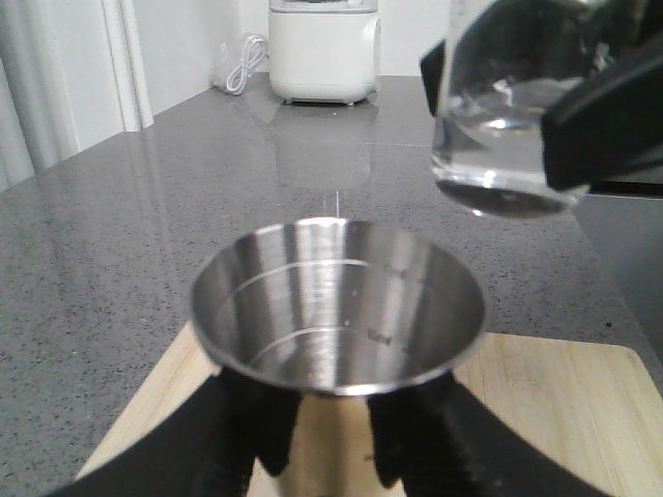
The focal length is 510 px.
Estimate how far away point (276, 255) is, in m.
0.110
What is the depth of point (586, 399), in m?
0.273
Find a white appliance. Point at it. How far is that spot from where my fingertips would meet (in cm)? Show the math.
Where the fingertips would meet: pixel (330, 373), depth ≈ 11.6 cm
White appliance: pixel (323, 40), depth ≈ 90.7 cm
Ahead = object depth − fingertip depth = 90.7 − 11.6 = 79.1 cm
Right of the fingertips ≈ -1.5 cm
Down from the fingertips ≈ -36.4 cm
Distance = √(ahead² + right² + down²) = √(79.1² + (-1.5)² + (-36.4)²) = 87.1 cm
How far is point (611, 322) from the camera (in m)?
0.362
